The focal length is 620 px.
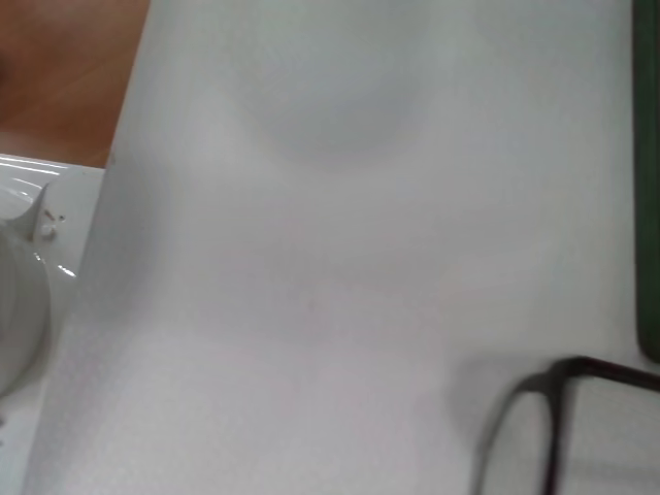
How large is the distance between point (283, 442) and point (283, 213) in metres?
0.08

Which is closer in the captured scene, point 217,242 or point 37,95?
point 217,242

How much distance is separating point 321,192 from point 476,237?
0.200ft

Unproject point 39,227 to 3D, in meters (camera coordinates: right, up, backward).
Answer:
(-0.486, 0.036, -1.030)

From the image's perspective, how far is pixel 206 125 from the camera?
23.3cm

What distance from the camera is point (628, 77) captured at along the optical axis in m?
0.25

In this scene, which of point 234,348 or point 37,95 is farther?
point 37,95

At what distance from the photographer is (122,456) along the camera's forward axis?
20.3 centimetres

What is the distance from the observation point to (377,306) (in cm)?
22.4

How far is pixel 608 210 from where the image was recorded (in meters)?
0.24

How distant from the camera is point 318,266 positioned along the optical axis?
225 millimetres

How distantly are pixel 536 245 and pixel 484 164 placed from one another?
0.04 meters

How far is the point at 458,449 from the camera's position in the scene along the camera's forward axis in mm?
215

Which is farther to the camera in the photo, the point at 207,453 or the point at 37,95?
the point at 37,95

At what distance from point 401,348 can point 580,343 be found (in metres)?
0.07

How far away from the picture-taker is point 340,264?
0.23m

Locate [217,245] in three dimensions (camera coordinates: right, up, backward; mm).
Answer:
(-43, 1, -223)

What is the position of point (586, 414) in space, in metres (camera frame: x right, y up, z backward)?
(0.088, -0.058, -0.223)

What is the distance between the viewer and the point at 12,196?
1.05 metres

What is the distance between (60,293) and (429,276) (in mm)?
897
